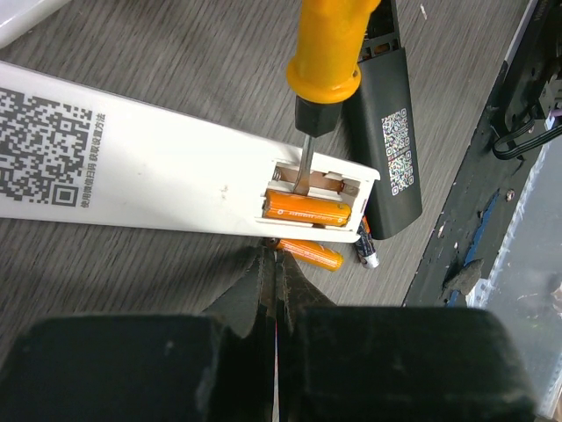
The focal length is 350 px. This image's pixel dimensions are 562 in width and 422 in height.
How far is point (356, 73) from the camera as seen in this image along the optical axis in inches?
3.39

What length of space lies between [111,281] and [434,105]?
19.6 cm

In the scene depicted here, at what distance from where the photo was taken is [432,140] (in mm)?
213

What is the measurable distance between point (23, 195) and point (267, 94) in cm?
9.1

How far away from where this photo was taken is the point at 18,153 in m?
0.079

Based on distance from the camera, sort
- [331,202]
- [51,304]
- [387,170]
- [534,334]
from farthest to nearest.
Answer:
[534,334]
[387,170]
[331,202]
[51,304]

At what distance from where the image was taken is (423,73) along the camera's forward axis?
195mm

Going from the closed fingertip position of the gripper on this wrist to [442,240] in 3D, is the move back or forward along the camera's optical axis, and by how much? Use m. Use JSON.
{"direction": "forward", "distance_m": 0.096}

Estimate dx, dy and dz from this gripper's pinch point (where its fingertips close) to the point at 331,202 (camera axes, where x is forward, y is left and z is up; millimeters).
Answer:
(-9, -24, 22)

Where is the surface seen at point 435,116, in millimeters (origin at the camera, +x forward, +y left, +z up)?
(210, -94, 59)

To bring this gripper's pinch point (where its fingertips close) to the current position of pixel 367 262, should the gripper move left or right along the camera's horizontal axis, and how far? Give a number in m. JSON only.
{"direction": "right", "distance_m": 0.050}

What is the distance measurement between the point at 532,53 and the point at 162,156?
0.284 metres

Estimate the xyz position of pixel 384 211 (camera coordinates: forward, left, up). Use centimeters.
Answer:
(17.6, -5.2, 0.1)

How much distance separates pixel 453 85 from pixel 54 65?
213 mm

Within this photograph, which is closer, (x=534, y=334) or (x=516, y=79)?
(x=516, y=79)

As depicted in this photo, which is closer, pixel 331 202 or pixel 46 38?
pixel 46 38

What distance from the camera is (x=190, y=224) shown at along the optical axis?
0.109 meters

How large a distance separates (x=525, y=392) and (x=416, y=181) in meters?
0.168

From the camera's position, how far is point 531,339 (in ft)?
1.353

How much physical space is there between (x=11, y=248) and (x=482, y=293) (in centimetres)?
33.0

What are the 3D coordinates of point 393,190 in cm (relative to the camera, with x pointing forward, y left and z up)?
(17.5, -5.7, 1.1)

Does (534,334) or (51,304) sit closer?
(51,304)

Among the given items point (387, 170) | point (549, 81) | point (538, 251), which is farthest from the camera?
point (538, 251)

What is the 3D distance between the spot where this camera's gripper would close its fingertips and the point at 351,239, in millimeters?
36

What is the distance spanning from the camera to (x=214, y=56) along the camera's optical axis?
12.3 centimetres

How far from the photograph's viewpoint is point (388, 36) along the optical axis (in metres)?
0.154

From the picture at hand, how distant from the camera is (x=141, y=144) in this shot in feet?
0.305
